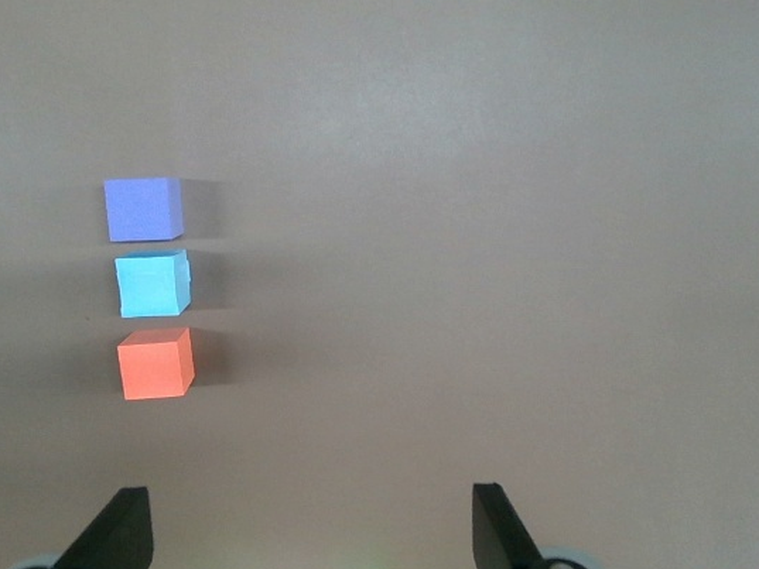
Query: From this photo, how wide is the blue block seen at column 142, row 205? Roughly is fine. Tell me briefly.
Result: Roughly 7 cm.
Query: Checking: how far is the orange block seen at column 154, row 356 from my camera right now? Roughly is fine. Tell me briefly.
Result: 56 cm or so.
